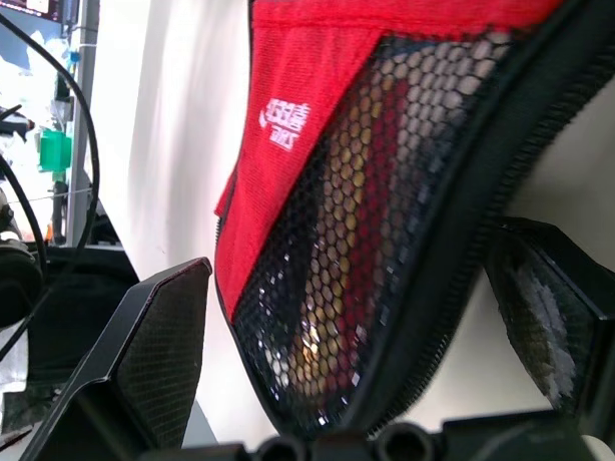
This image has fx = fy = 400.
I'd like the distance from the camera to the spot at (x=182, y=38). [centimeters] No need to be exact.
approximately 29 centimeters

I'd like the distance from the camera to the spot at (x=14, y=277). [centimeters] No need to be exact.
approximately 28 centimeters

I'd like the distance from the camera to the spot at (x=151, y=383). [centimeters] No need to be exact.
approximately 7 centimeters

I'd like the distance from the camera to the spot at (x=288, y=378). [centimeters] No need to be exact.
approximately 10 centimeters

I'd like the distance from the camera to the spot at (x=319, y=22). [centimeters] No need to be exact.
approximately 11 centimeters

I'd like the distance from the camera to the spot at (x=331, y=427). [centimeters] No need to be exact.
approximately 9 centimeters

